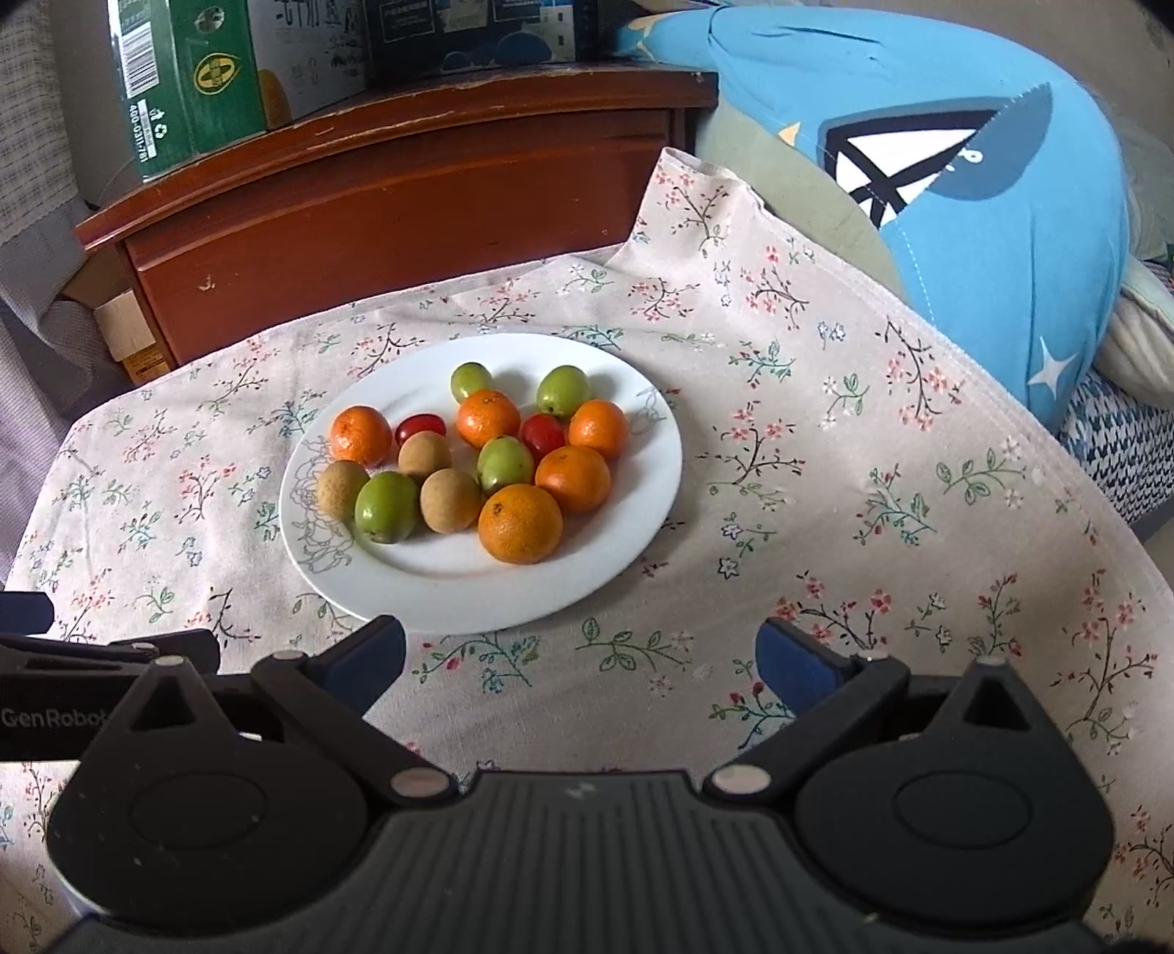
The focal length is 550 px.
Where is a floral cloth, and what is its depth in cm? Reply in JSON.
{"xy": [866, 492], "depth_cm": 25.3}
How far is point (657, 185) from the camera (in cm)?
34.1
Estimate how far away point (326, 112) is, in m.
0.27
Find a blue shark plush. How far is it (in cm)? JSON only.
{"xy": [980, 160], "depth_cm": 14.1}
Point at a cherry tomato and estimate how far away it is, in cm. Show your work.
Position in the image: (422, 422)
Edges: (395, 433), (443, 421)
Apparent size = sqrt((443 - 395)^2 + (433 - 421)^2) = 49 px
Real size: about 2.6 cm
Depth = focal length * real size / apparent size = 550 * 2.6 / 49 = 29.2 cm
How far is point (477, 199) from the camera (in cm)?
35.7
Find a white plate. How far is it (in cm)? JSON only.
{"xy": [438, 584], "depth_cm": 22.5}
